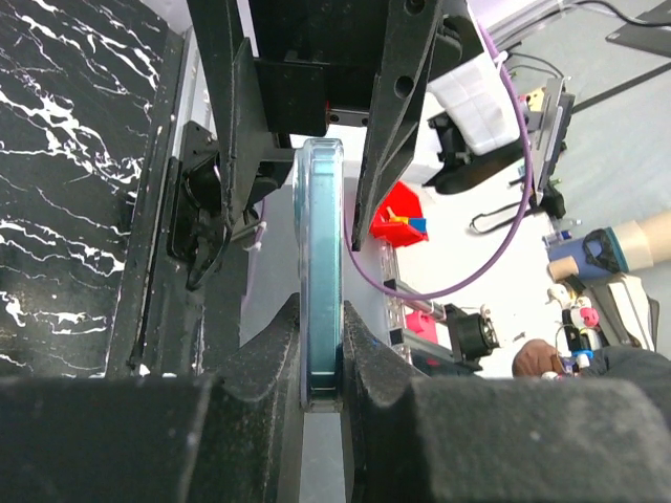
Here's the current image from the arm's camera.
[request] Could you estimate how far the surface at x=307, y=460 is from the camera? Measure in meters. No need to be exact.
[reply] About 0.51 m from the camera.
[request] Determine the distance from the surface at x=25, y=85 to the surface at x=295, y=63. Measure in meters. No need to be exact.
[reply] Roughly 0.31 m.
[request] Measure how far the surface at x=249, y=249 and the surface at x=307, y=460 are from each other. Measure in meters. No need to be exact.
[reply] 0.28 m or so.
